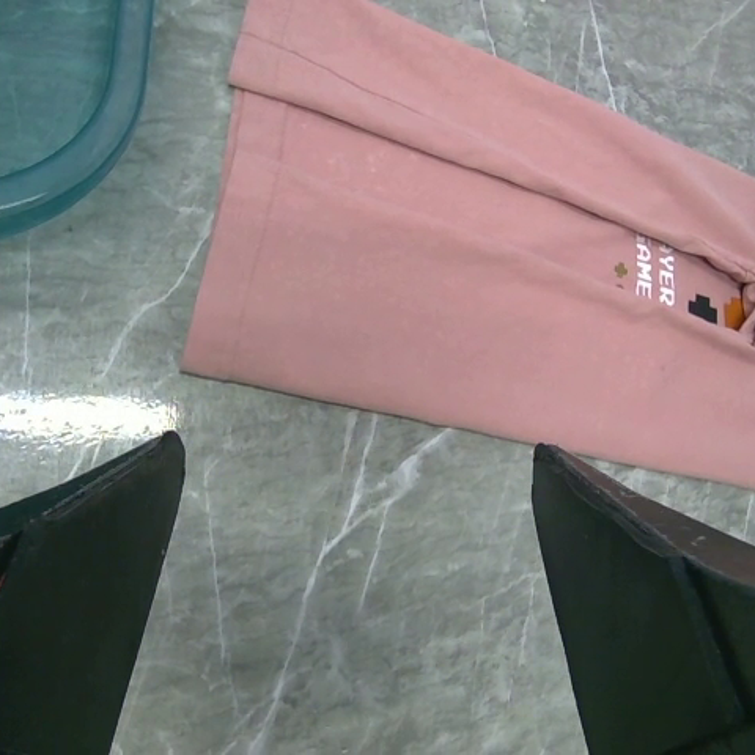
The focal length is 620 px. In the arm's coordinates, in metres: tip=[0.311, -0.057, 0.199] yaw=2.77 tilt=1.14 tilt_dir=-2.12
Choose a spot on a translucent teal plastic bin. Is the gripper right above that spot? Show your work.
Translucent teal plastic bin: pixel (10, 101)
Going straight down, the gripper lands at: (243, 490)
Gap right in the picture ≈ -0.131 m
Gap up in the picture ≈ 0.191 m
Picture right, in the arm's axes = (cos(yaw), sin(yaw)) = (cos(2.77), sin(2.77)) = (-0.932, 0.363)
Picture up, in the arm's axes = (-sin(yaw), cos(yaw)) = (-0.363, -0.932)
Move = gap right × picture right + gap up × picture up = -0.131 × (-0.932, 0.363) + 0.191 × (-0.363, -0.932) = (0.053, -0.226) m
New position = tip + move = (0.311, -0.057) + (0.053, -0.226) = (0.364, -0.283) m
Length of the move = √(0.053² + (-0.226)²) = 0.232 m
Lined up (within 0.02 m)? 0.232 ≥ 0.02, so no
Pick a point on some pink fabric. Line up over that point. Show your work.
Pink fabric: pixel (447, 235)
Going straight down, the gripper lands at: (243, 490)
Gap right in the picture ≈ 0.114 m
Gap up in the picture ≈ 0.159 m
Picture right, in the arm's axes = (cos(yaw), sin(yaw)) = (cos(2.77), sin(2.77)) = (-0.932, 0.363)
Picture up, in the arm's axes = (-sin(yaw), cos(yaw)) = (-0.363, -0.932)
Move = gap right × picture right + gap up × picture up = 0.114 × (-0.932, 0.363) + 0.159 × (-0.363, -0.932) = (-0.164, -0.107) m
New position = tip + move = (0.311, -0.057) + (-0.164, -0.107) = (0.147, -0.164) m
Length of the move = √((-0.164)² + (-0.107)²) = 0.196 m
Lined up to begin with (within 0.02 m)? 0.196 ≥ 0.02, so no
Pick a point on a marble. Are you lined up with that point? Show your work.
Marble: pixel (353, 601)
Going straight down, the gripper lands at: (243, 490)
Gap right in the picture ≈ 0.061 m
Gap up in the picture ≈ -0.057 m
Picture right, in the arm's axes = (cos(yaw), sin(yaw)) = (cos(2.77), sin(2.77)) = (-0.932, 0.363)
Picture up, in the arm's axes = (-sin(yaw), cos(yaw)) = (-0.363, -0.932)
Move = gap right × picture right + gap up × picture up = 0.061 × (-0.932, 0.363) + (-0.057) × (-0.363, -0.932) = (-0.036, 0.075) m
New position = tip + move = (0.311, -0.057) + (-0.036, 0.075) = (0.275, 0.018) m
Length of the move = √((-0.036)² + 0.075²) = 0.083 m
Lined up (within 0.02 m)? 0.083 ≥ 0.02, so no
